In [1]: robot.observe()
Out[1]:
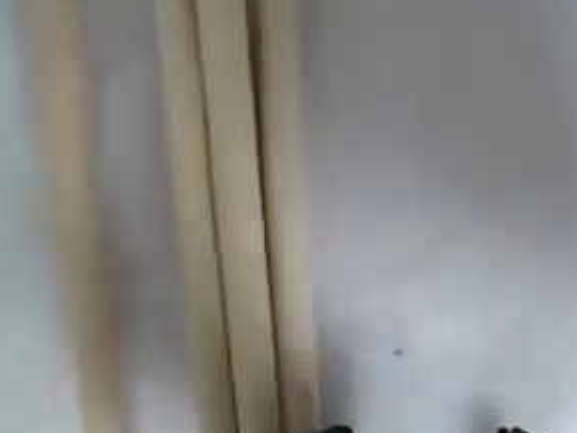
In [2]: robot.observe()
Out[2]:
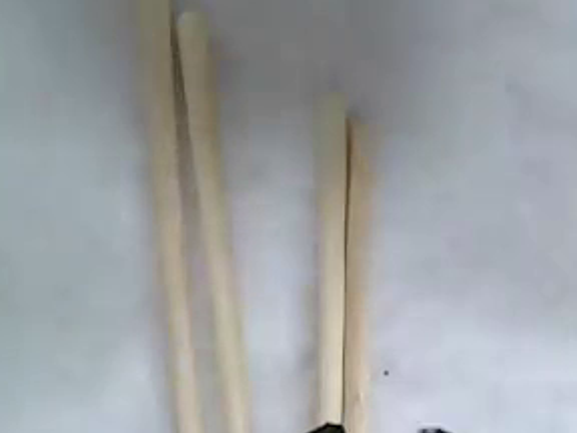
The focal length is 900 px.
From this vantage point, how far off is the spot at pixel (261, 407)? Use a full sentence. The camera sees the spot at pixel (261, 407) at a depth of 181 mm.
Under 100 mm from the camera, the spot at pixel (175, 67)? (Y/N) N
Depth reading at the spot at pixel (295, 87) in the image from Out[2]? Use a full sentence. The image puts the spot at pixel (295, 87) in the image from Out[2] at a depth of 181 mm.
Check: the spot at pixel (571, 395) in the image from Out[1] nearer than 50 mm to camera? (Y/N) N
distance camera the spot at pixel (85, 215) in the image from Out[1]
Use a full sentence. Relative to the camera, the spot at pixel (85, 215) in the image from Out[1] sits at a depth of 132 mm.
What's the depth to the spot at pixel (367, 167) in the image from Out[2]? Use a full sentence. The range from the camera to the spot at pixel (367, 167) in the image from Out[2] is 181 mm.
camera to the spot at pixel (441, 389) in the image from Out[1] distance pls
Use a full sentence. The depth of the spot at pixel (441, 389) in the image from Out[1] is 133 mm.
